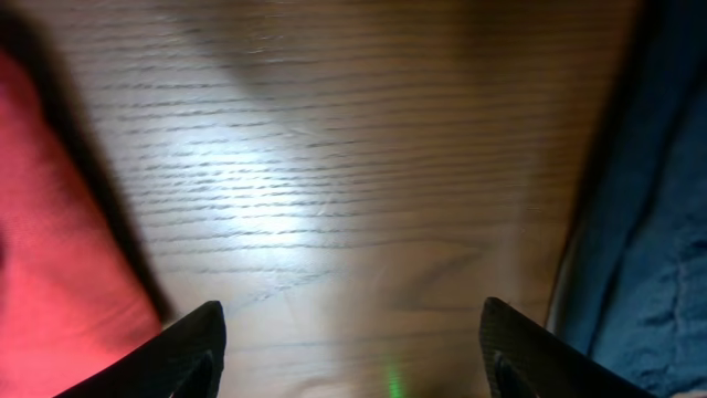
**Question:** For the next grasp on the navy cloth near <634, 324>, shift left or shift right?
**Answer:** right

**Question:** Relative to the gripper, how far over to the left or right is the coral-red cloth near <77, 314>?
**Answer:** left 12.6 cm

**Question:** Robot self-check: advance 4 cm in gripper direction; still short of the navy cloth near <634, 324>? Return a boolean.
**Answer:** true

